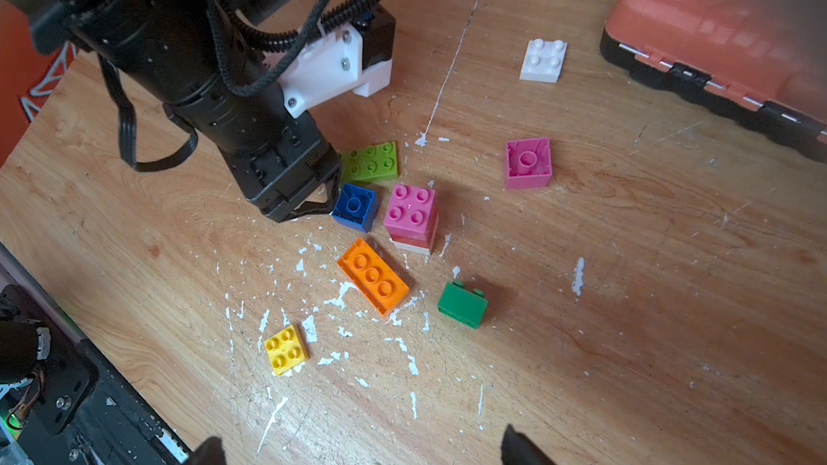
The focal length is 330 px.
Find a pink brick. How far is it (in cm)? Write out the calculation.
Pixel: (526, 152)
Edges: (525, 139), (529, 187)
Apparent size = sqrt((529 - 525)^2 + (187 - 139)^2) = 48 px
Physical size: about 3.7 cm
Distance = focal length * physical size / apparent size = 330 * 3.7 / 48 = 25.4 cm
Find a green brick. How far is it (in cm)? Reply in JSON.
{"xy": [464, 305], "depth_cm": 24.0}
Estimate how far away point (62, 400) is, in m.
0.341
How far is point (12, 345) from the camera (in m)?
0.341
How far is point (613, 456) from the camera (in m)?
0.223
